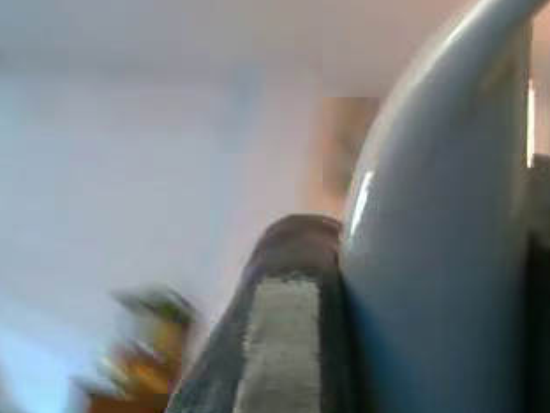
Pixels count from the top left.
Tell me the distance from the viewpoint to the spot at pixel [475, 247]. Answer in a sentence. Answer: As far as I can tell, the spot at pixel [475, 247] is 0.069 m from the camera.
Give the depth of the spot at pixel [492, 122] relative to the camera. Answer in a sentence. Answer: Looking through the camera, the spot at pixel [492, 122] is about 0.068 m away.
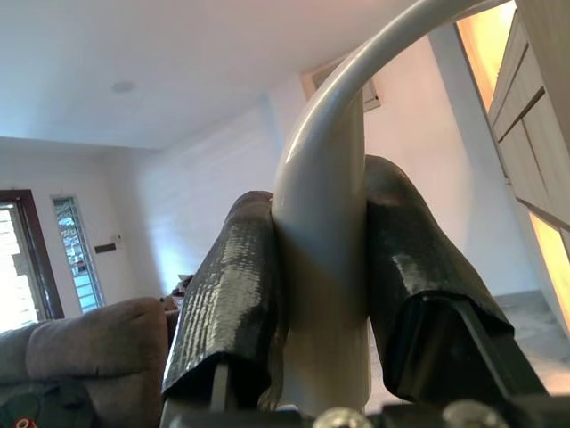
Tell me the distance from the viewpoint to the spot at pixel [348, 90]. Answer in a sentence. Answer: As far as I can tell, the spot at pixel [348, 90] is 0.066 m from the camera.
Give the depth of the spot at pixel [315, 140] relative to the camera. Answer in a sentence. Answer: Looking through the camera, the spot at pixel [315, 140] is about 0.067 m away.
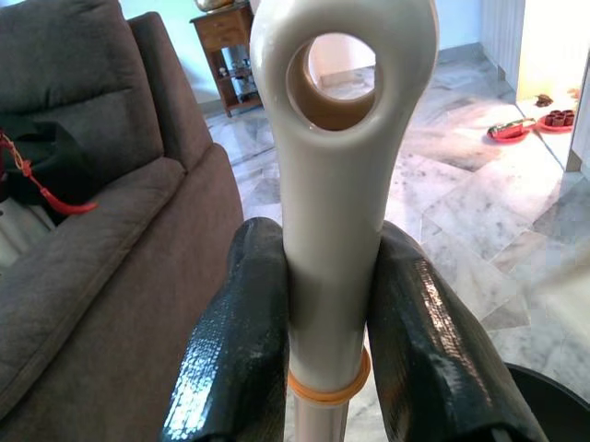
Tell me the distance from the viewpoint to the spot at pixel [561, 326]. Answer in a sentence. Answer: As far as I can tell, the spot at pixel [561, 326] is 0.850 m from the camera.
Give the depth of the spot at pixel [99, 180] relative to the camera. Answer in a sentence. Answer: Looking through the camera, the spot at pixel [99, 180] is about 0.858 m away.
